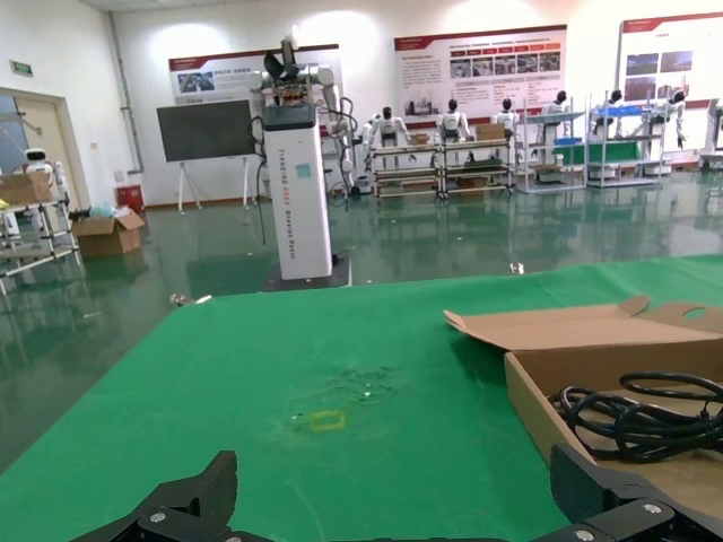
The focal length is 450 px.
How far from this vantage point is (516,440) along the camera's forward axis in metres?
0.442

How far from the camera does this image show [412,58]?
624.2 centimetres

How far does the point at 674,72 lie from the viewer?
19.935 feet

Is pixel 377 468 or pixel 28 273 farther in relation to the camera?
pixel 28 273

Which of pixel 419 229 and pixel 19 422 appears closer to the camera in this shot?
pixel 19 422

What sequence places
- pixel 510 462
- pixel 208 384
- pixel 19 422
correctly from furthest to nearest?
pixel 19 422 > pixel 208 384 > pixel 510 462

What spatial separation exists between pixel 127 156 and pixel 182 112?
117.2cm

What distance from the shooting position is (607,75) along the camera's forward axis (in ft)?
20.340

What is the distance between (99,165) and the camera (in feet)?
20.164

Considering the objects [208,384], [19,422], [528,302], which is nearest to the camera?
[208,384]

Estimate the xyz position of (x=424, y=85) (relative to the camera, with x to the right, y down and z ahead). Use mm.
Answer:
(942, -2630, 6327)

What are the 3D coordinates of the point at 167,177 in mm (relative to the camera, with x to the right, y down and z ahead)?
(-2917, -1393, 6753)

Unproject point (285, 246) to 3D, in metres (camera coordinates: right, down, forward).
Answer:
(-0.475, -0.144, 2.888)

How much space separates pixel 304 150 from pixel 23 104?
14.926ft

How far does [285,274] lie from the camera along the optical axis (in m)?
2.963

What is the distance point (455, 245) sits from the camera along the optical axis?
12.497ft

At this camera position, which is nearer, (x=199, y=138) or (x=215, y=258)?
(x=215, y=258)

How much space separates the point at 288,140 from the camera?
2.672 meters

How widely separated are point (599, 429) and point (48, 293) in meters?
4.256

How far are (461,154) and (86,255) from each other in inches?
182.20

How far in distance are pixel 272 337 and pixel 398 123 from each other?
5.527 metres

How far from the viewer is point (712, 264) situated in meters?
0.889

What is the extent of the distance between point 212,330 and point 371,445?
404 mm
